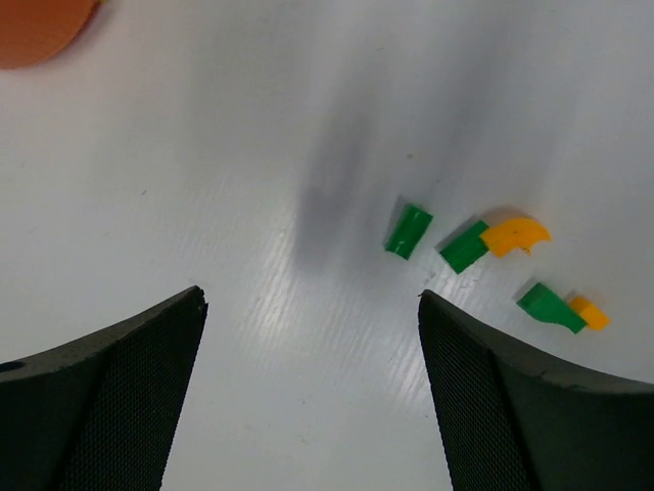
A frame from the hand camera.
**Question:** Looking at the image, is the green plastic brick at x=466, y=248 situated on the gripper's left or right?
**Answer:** right

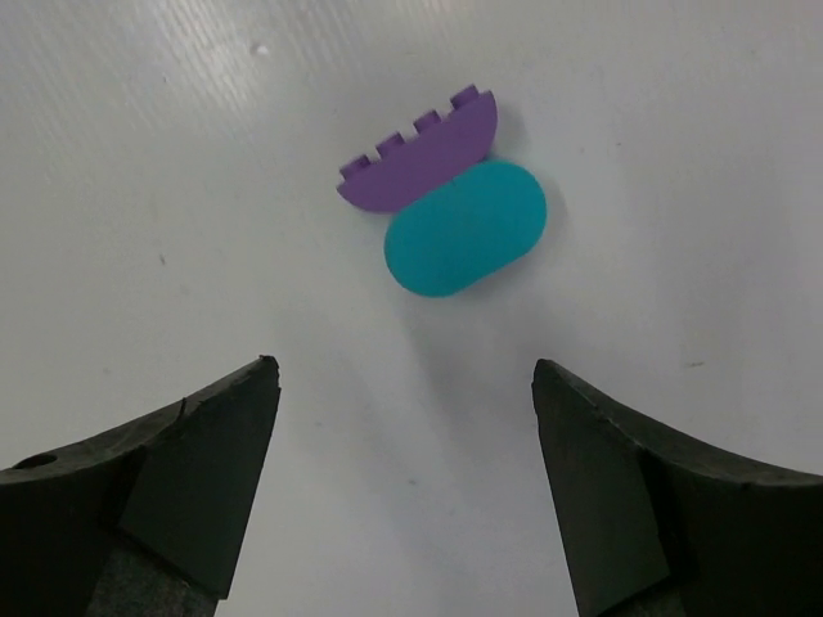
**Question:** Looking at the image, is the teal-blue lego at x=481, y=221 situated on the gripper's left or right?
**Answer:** right

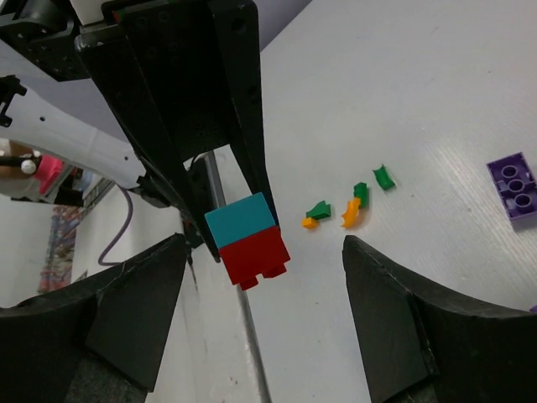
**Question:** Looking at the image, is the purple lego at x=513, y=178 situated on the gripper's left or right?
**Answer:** right

